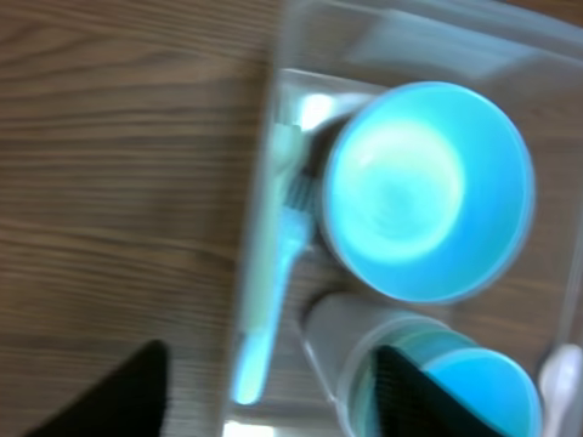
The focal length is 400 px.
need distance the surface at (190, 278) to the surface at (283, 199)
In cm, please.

8.2 centimeters

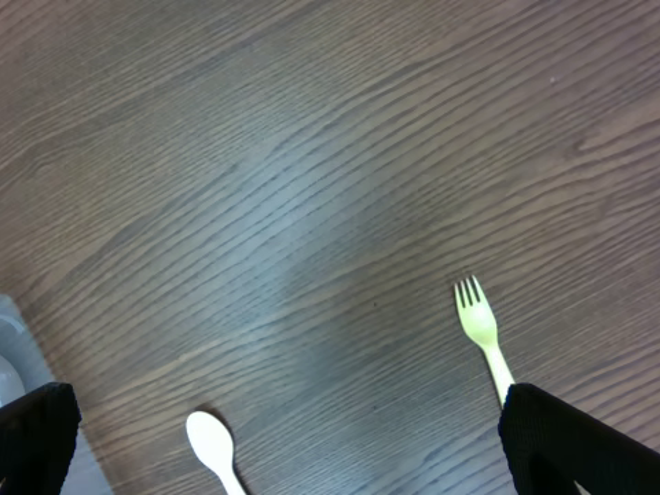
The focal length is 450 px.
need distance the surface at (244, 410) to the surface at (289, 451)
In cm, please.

5.1 centimeters

